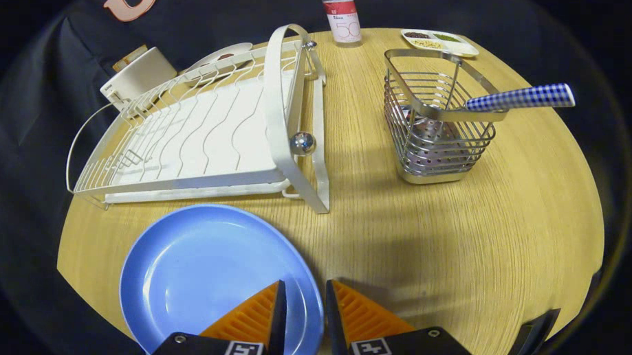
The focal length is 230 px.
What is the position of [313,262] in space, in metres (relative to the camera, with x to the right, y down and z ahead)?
(-0.001, 0.076, 0.165)

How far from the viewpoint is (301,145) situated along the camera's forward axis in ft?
0.404

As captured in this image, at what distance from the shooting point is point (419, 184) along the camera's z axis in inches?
7.30

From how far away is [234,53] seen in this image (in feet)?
1.534

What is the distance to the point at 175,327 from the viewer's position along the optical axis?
0.134 meters

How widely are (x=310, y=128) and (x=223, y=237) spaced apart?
16.1 cm

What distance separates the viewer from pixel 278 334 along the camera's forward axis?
0.079 m

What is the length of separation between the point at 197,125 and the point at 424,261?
0.349 metres

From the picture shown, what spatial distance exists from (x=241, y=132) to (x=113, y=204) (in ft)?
0.900

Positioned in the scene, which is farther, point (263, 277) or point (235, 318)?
point (263, 277)

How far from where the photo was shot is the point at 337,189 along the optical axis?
0.657 ft

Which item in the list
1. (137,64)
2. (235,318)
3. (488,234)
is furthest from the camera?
(137,64)

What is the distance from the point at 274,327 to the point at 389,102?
0.695 feet

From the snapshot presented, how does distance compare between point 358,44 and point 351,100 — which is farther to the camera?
point 358,44

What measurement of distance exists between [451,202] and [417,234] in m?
0.046

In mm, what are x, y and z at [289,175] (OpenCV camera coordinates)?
(-15, -1, 130)

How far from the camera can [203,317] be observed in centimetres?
14.2

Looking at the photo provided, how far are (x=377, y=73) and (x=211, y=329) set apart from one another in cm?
37.3

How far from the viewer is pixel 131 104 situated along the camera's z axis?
1.029 ft

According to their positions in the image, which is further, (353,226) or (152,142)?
(152,142)

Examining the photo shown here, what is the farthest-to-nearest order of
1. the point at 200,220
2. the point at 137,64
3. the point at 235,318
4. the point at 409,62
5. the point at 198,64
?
1. the point at 198,64
2. the point at 137,64
3. the point at 409,62
4. the point at 200,220
5. the point at 235,318

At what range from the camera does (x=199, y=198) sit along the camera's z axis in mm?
223

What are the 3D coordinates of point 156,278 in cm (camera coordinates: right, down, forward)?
(-16.5, 11.8, 16.7)
